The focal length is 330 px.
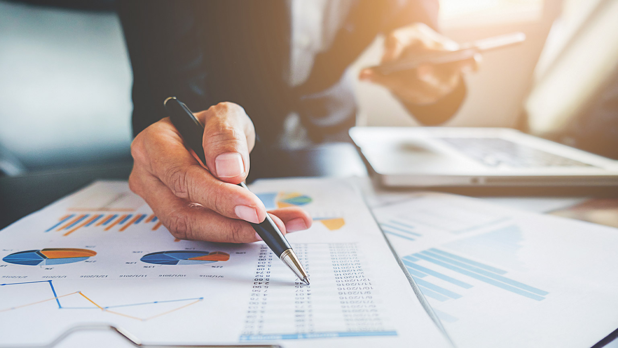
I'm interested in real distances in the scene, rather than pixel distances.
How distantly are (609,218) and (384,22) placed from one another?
24.3 inches

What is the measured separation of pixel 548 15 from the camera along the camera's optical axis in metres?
1.43

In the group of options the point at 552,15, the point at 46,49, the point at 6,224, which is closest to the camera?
the point at 6,224

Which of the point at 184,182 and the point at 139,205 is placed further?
the point at 139,205

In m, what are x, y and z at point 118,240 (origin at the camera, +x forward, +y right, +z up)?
(0.28, -0.16, -0.06)

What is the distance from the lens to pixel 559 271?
9.5 inches

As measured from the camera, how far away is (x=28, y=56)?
66 cm

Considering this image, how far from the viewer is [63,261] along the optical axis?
247 mm

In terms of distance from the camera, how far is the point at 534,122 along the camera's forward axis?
0.83m

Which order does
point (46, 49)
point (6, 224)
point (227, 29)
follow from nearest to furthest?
point (6, 224) < point (227, 29) < point (46, 49)

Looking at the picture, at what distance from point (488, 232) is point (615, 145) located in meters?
0.37

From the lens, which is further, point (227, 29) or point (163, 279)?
point (227, 29)

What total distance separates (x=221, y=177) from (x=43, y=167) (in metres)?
0.61

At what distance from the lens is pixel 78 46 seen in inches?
27.6

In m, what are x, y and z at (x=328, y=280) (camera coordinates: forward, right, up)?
(0.22, 0.01, -0.07)

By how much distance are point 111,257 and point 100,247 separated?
0.03 m

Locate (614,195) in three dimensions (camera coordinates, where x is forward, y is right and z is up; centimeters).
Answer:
(41, 37, -3)

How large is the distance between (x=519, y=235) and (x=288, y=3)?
520 millimetres

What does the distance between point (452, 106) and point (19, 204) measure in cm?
78

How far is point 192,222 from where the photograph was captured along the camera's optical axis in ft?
0.88

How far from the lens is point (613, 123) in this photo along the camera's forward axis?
1.77 ft

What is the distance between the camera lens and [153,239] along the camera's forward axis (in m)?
0.29

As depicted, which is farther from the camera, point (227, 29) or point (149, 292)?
point (227, 29)
